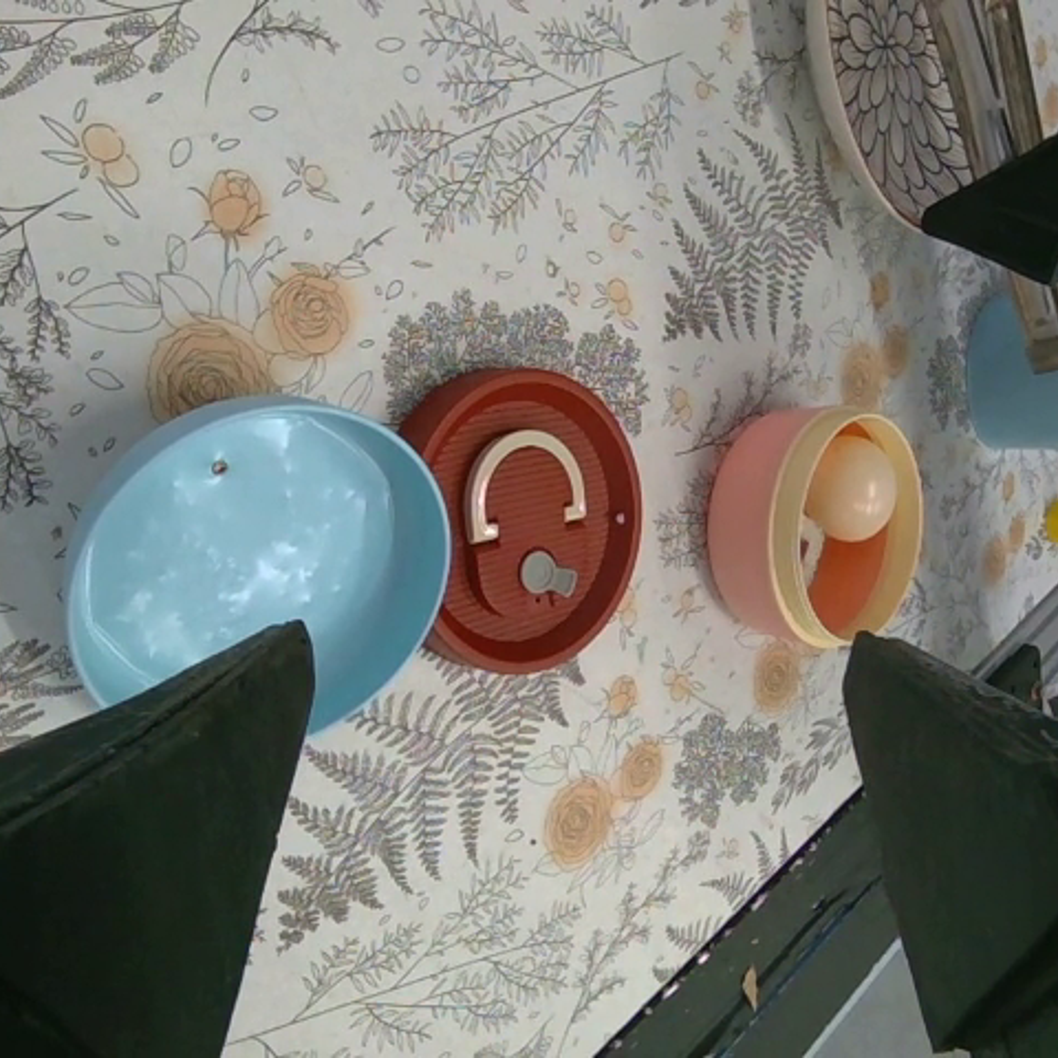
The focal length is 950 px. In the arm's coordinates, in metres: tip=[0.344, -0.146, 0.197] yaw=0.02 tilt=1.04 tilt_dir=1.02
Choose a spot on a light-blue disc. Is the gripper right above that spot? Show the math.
Light-blue disc: at (250, 556)
Where the gripper would land: (179, 575)
Offset right in the picture ≈ 0.021 m
Offset up in the picture ≈ 0.005 m
Picture right, in the arm's axes = (cos(yaw), sin(yaw)) = (cos(0.02), sin(0.02)) = (1.000, 0.020)
Picture up, in the arm's axes = (-sin(yaw), cos(yaw)) = (-0.020, 1.000)
Move = offset right * picture right + offset up * picture up = 0.021 * (1.000, 0.020) + 0.005 * (-0.020, 1.000) = (0.021, 0.005) m
Target = tip + move = (0.344, -0.146) + (0.021, 0.005) = (0.365, -0.141) m
Distance to move = sqrt(0.021^2 + 0.005^2) = 0.022 m
Lined up (within 0.02 m)? 0.022 >= 0.02, so no
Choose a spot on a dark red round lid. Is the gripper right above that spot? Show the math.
Dark red round lid: at (525, 552)
Where the gripper would land: (179, 575)
Offset right in the picture ≈ 0.126 m
Offset up in the picture ≈ 0.000 m
Picture right, in the arm's axes = (cos(yaw), sin(yaw)) = (cos(0.02), sin(0.02)) = (1.000, 0.020)
Picture up, in the arm's axes = (-sin(yaw), cos(yaw)) = (-0.020, 1.000)
Move = offset right * picture right + offset up * picture up = 0.126 * (1.000, 0.020) + 0.000 * (-0.020, 1.000) = (0.126, 0.003) m
Target = tip + move = (0.344, -0.146) + (0.126, 0.003) = (0.470, -0.143) m
Distance to move = sqrt(0.126^2 + 0.003^2) = 0.126 m
Lined up (within 0.02 m)? 0.126 >= 0.02, so no
